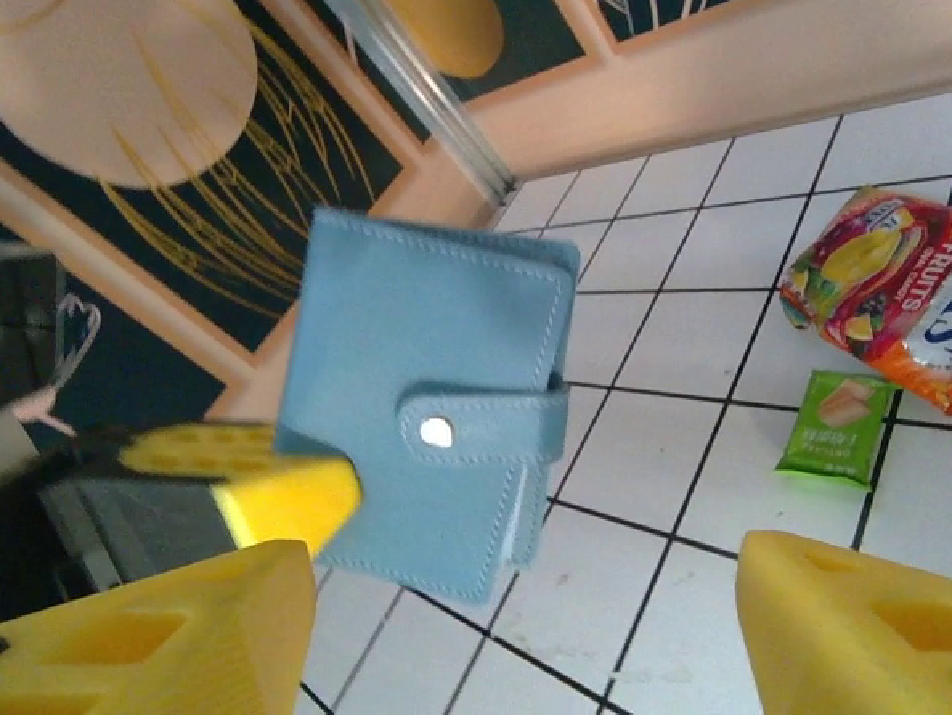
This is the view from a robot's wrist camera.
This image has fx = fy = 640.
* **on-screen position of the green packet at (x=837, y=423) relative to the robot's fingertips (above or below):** Above
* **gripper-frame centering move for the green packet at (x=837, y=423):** Right 18 cm, then down 13 cm
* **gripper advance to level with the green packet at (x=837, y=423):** 23 cm
